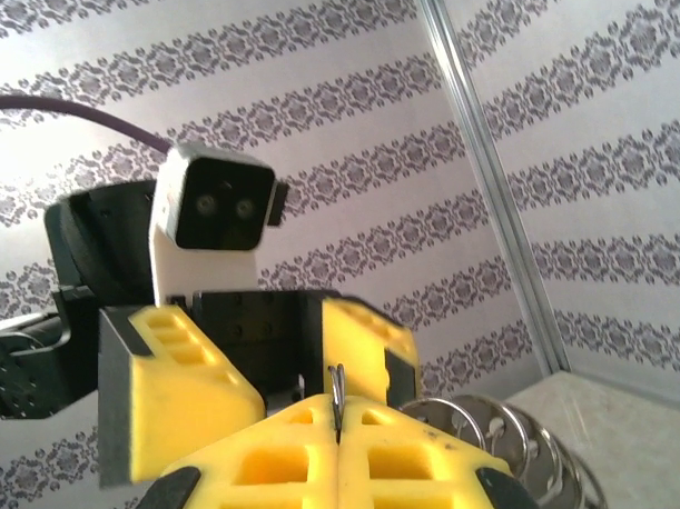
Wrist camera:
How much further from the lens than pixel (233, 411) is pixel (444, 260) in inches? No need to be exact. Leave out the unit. 28
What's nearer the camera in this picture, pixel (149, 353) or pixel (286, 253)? pixel (149, 353)
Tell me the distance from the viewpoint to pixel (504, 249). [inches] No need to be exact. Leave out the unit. 33
